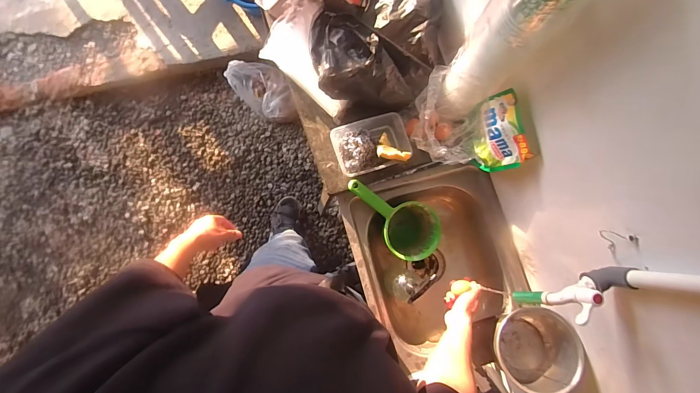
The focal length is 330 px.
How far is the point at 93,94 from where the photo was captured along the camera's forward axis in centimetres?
144.7

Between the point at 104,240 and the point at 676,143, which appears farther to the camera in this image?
the point at 104,240

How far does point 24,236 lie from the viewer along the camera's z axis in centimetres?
140.6

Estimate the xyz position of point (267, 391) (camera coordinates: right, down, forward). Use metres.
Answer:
(-0.060, 0.141, 0.238)

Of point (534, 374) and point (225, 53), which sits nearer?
point (534, 374)

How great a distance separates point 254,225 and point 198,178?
31.7 cm

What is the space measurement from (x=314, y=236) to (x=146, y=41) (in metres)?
1.10

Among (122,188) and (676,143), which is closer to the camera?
(676,143)

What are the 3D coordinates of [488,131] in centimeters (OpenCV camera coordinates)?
(29.1, -13.8, 68.8)

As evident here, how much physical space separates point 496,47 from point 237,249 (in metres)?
1.27

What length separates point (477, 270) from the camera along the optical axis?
88.9 cm

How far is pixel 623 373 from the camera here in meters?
0.58

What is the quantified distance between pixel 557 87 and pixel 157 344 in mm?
657

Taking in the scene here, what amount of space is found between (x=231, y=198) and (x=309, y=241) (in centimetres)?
39.6

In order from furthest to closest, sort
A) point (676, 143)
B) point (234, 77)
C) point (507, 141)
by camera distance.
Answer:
point (234, 77) → point (507, 141) → point (676, 143)

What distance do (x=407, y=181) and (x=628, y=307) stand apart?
0.48m

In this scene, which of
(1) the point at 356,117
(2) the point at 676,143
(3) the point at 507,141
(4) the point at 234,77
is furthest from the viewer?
(4) the point at 234,77

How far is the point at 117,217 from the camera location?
1436 mm

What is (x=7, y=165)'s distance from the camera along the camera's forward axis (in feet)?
4.75

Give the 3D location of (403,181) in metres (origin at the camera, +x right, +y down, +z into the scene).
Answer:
(0.133, -0.038, 0.819)

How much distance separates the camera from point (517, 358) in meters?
0.77

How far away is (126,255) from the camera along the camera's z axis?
55.87 inches

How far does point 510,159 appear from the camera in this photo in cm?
67.6
